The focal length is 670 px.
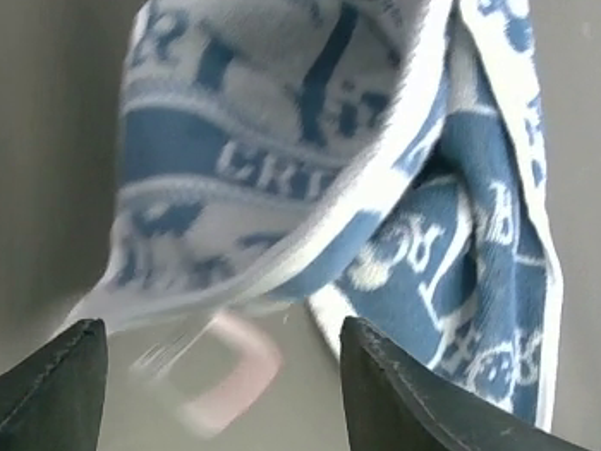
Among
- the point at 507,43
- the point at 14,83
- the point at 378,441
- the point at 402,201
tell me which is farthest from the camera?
the point at 507,43

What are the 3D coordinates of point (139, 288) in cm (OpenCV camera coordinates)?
(-4.4, 1.8, 18.2)

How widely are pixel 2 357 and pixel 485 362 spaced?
7.58 inches

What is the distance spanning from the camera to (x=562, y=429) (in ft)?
1.405

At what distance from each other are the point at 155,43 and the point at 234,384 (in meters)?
0.121

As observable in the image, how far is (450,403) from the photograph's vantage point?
0.323 ft

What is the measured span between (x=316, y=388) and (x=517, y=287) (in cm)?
9.4

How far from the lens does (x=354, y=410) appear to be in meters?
0.134

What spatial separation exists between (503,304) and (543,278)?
25 mm

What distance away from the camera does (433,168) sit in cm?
27.4

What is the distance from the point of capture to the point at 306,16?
0.234 metres

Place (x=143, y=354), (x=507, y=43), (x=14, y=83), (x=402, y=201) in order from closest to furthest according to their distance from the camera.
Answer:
(x=14, y=83) < (x=143, y=354) < (x=402, y=201) < (x=507, y=43)

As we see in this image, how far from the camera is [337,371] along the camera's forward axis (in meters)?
0.281

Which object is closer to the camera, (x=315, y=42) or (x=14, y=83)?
(x=14, y=83)

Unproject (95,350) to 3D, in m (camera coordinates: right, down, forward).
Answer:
(-0.041, 0.025, 0.131)

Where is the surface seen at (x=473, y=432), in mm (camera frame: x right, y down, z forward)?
(22, 26, 87)

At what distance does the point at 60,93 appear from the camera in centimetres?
20.0

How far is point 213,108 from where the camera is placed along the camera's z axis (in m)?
0.209

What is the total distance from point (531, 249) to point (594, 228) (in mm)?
214

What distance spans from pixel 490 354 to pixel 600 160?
0.262m

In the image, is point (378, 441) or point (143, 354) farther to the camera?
point (143, 354)

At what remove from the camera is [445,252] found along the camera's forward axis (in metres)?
0.266
